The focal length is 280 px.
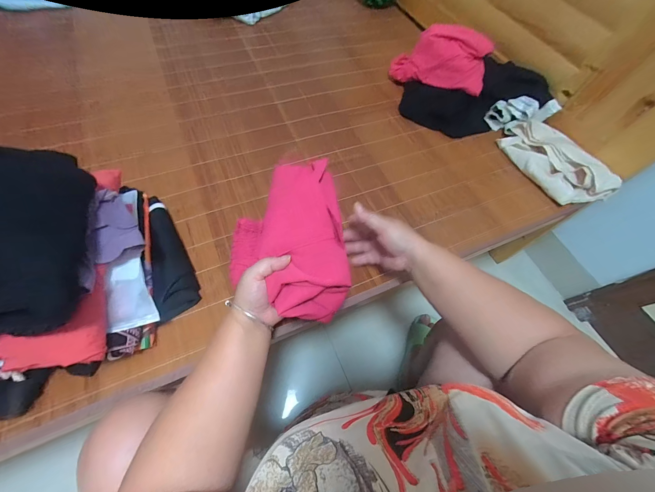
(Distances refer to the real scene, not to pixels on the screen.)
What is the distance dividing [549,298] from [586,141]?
632mm

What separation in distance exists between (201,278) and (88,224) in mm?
166

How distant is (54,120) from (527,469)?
967mm

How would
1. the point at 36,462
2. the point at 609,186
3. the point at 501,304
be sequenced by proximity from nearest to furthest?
the point at 501,304
the point at 609,186
the point at 36,462

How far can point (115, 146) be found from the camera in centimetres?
59.9

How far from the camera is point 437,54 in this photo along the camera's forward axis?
70.0 cm

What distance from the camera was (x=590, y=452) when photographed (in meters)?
0.19

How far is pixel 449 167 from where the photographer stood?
2.140 ft

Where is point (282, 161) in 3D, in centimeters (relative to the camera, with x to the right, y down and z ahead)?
(-10.0, -18.5, 60.7)

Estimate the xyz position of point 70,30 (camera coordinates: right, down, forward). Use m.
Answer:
(-0.751, -0.629, 0.809)

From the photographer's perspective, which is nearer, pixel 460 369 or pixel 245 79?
pixel 460 369

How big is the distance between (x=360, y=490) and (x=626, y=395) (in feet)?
0.71

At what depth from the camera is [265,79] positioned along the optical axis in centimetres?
74.2

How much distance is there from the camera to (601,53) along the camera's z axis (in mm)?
575

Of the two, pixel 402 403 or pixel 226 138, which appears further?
pixel 226 138

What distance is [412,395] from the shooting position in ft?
0.93

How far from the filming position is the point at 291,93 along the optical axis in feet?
2.38

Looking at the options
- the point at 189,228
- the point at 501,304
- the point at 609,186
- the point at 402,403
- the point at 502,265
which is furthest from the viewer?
the point at 502,265

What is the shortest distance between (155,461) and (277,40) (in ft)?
3.43

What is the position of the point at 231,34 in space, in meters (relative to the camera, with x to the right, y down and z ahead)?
(-0.294, -0.649, 0.849)

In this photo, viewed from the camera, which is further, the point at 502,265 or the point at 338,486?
the point at 502,265

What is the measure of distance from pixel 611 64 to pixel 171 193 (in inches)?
36.10

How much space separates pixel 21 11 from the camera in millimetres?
850
